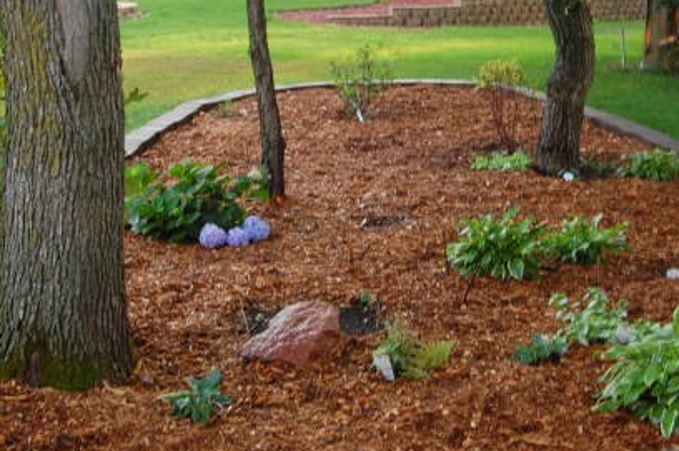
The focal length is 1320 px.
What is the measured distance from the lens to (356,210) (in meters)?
6.83

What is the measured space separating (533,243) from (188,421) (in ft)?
6.60

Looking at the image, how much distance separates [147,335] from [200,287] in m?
0.63

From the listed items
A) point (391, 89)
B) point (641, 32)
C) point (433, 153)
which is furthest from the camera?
point (641, 32)

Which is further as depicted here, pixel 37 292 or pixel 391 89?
pixel 391 89

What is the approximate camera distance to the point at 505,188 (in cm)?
733

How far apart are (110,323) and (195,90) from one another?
7.44 m

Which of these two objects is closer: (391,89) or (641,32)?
(391,89)

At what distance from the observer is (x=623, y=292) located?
5.41 meters

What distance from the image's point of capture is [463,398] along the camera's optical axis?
13.9 feet

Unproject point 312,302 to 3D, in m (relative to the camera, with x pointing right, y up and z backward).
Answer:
(-0.10, -0.29, -5.00)

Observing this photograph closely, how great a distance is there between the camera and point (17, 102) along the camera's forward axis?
4236 mm

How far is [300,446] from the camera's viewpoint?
391cm

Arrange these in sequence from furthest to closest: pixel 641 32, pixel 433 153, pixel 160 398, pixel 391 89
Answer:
pixel 641 32 → pixel 391 89 → pixel 433 153 → pixel 160 398

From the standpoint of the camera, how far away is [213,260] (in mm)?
5882

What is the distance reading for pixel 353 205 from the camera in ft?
22.8

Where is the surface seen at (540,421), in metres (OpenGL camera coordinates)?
(0.61, -0.60, -4.06)

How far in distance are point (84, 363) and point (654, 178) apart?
173 inches

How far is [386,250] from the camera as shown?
5.98 m

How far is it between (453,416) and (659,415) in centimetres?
62

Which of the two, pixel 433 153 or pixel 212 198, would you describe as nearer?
pixel 212 198

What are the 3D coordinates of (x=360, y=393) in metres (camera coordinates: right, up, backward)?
(0.07, -0.55, -4.33)

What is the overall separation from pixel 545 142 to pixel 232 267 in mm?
2841
